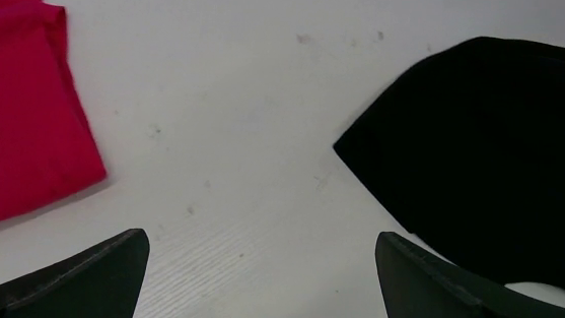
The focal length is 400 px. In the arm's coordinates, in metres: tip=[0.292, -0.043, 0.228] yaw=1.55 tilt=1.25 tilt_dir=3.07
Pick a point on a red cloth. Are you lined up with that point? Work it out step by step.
Red cloth: pixel (26, 149)
Where the gripper would land if lowered straight down: (233, 300)
Offset right in the image ~ -0.178 m
Offset up in the image ~ 0.114 m
Image right, in the arm's axes = (cos(yaw), sin(yaw)) = (cos(1.55), sin(1.55)) = (0.021, 1.000)
Image up, in the arm's axes = (-sin(yaw), cos(yaw)) = (-1.000, 0.021)
Move = offset right * image right + offset up * image up = -0.178 * (0.021, 1.000) + 0.114 * (-1.000, 0.021) = (-0.118, -0.176) m
Goal = tip + move = (0.292, -0.043) + (-0.118, -0.176) = (0.174, -0.219) m
Length of the move = sqrt((-0.118)**2 + (-0.176)**2) = 0.212 m
Lined up (within 0.02 m)? 0.212 >= 0.02, so no
